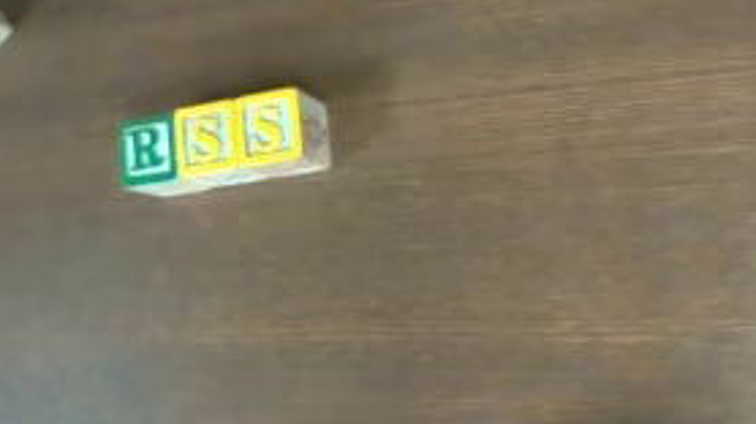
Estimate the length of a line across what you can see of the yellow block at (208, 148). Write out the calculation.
Physical size: about 3.2 cm
Edges: (203, 103), (212, 176)
Size in pixels = sqrt((212 - 203)^2 + (176 - 103)^2) = 74 px
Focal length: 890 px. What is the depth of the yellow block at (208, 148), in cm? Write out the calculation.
Distance = focal length * physical size / size in pixels = 890 * 3.2 / 74 = 38.5 cm
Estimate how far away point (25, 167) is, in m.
0.457
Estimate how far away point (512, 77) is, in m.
0.381
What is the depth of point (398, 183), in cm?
39.5
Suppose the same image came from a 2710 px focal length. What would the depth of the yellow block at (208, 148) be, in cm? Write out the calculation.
Distance = focal length * physical size / size in pixels = 2710 * 3.2 / 74 = 117.2 cm
